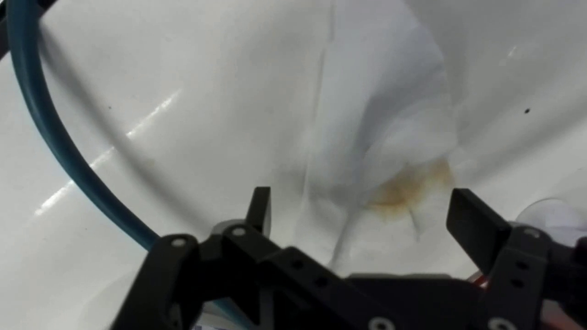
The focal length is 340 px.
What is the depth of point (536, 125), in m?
0.187
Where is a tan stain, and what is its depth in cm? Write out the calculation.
Pixel: (400, 194)
Opposite edges: (371, 209), (448, 165)
Size in the image = √((448 − 371)² + (209 − 165)²) = 89 px
True size ≈ 5.0 cm
Depth = focal length × true size ÷ size in the image = 340 × 5.0 ÷ 89 = 19.1 cm
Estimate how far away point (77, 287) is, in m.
0.205
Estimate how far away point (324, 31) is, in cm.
14.4
